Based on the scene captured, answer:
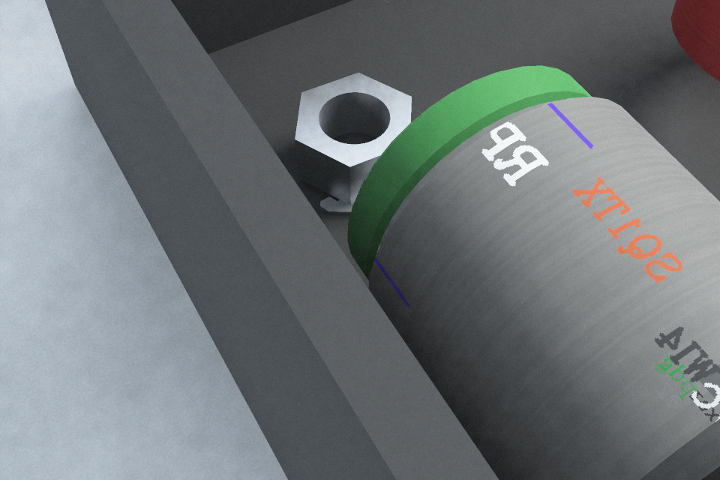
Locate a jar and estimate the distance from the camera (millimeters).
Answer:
(551, 280), 198 millimeters

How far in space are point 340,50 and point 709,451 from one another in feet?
0.767

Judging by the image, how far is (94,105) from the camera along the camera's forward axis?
12.64 inches

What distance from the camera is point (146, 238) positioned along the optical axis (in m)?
0.312

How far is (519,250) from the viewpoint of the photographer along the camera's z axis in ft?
0.666

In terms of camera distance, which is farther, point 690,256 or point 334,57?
point 334,57

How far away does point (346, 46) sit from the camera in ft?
1.198

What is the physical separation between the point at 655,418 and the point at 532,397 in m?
0.027

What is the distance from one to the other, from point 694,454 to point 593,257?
0.148 ft

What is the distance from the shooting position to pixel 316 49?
0.364 metres

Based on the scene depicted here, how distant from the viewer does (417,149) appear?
228mm

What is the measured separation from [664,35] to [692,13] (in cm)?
7.4

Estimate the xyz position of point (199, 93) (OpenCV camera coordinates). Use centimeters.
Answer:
(-3.3, -3.0, 18.5)

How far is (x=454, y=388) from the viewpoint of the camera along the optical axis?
21.6cm

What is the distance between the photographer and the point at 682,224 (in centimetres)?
20.1

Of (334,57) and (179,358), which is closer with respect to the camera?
(179,358)

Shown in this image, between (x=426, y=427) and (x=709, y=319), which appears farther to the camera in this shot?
(x=709, y=319)

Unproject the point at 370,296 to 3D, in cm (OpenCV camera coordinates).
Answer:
(0.2, 1.0, 15.5)
